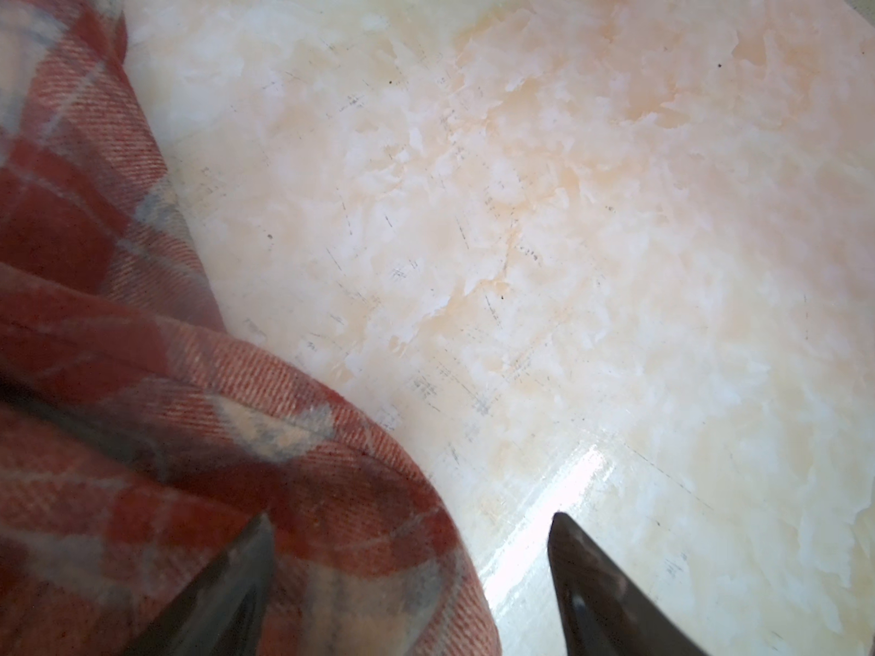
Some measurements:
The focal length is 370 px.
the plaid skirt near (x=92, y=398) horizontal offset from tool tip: 3.6 in to the left
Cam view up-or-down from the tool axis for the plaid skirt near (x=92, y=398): up
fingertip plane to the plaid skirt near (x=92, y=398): 0.9 in
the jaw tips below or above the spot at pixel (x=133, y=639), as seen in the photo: above
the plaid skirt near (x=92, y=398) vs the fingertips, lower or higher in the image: higher
